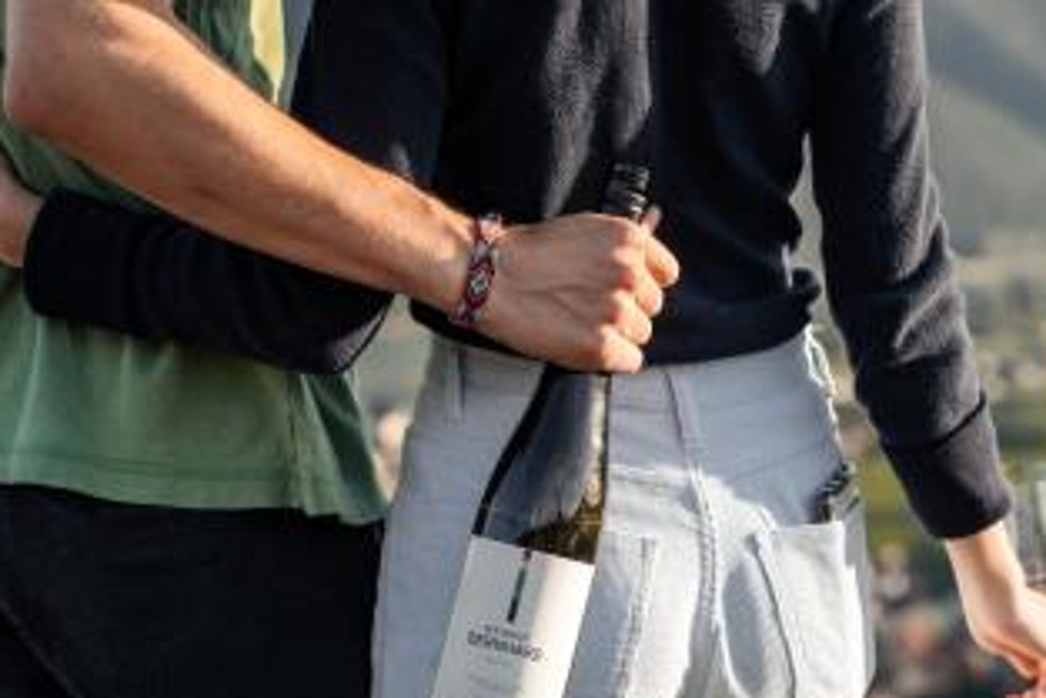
> Quick one: is the beaded bracelet seen at column 479, row 272 under 0.03 metres wide?
Yes.
> In this picture, how far from the camera is the wine bottle seen at column 536, row 552? Use m. Leave out the unit.
1.75
